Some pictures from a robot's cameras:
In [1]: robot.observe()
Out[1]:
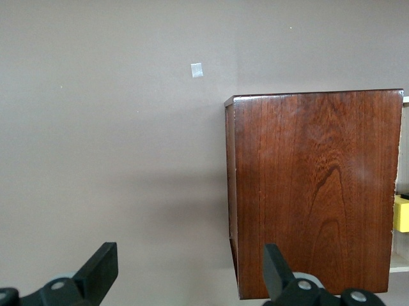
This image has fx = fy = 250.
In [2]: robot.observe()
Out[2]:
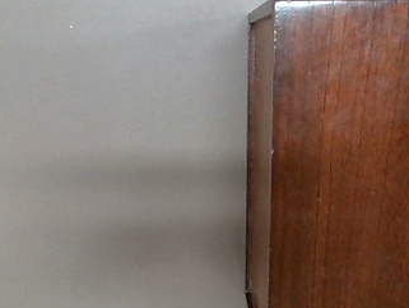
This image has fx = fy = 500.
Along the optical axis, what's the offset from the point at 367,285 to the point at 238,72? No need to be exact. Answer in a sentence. The additional distance from the camera to the point at 238,72, beyond the point at 367,285, is 7in.
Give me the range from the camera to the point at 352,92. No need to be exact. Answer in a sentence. In this image, the depth of the point at 352,92 is roughly 15in.
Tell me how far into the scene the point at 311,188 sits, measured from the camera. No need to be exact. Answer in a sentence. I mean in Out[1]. Along the camera's viewing axis, the point at 311,188 is 15in out.
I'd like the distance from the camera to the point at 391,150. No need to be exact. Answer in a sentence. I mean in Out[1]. The point at 391,150 is at a depth of 15in.
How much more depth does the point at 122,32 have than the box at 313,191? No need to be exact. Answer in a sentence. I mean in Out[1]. The range offset of the point at 122,32 beyond the box at 313,191 is 6in.
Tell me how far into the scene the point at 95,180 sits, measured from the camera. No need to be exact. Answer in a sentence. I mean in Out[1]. Looking through the camera, the point at 95,180 is about 24in away.
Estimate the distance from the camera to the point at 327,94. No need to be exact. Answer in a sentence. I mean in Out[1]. The point at 327,94 sits 15in from the camera.
